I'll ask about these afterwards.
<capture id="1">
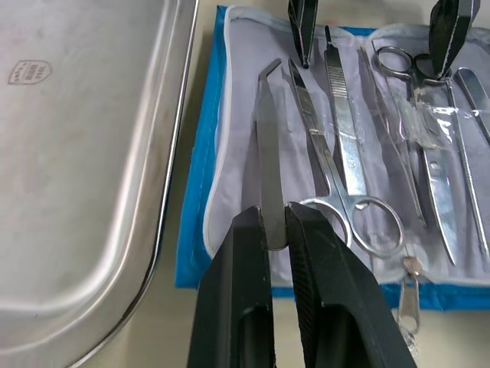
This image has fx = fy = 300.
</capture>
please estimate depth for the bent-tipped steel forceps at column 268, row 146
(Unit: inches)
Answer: 5.1 in.
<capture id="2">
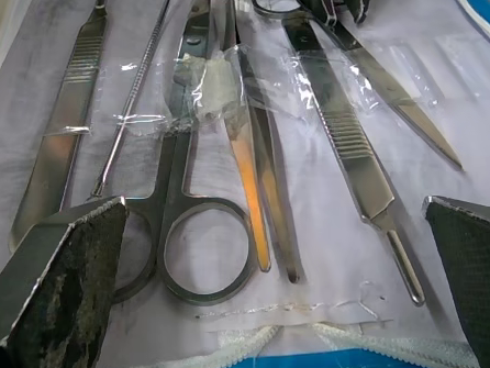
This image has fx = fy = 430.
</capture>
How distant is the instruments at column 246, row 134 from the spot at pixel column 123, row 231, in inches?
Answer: 1.7 in.
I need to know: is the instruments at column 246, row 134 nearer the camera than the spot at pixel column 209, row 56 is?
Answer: Yes.
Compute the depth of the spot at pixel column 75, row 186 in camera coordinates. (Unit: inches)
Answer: 4.2 in.
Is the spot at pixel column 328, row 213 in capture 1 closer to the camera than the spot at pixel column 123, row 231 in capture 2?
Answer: No.
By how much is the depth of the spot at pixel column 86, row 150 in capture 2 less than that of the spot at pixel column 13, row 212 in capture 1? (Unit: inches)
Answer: 0.8 in.
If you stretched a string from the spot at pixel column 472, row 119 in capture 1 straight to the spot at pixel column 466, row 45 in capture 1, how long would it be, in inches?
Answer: 2.4 in.
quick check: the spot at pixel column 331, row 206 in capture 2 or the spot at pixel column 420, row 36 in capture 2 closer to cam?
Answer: The spot at pixel column 331, row 206 in capture 2.
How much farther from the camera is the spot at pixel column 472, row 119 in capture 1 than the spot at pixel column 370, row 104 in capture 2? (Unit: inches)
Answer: 1.0 in.
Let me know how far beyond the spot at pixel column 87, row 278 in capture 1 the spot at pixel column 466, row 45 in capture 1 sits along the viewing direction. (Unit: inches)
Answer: 2.5 in.
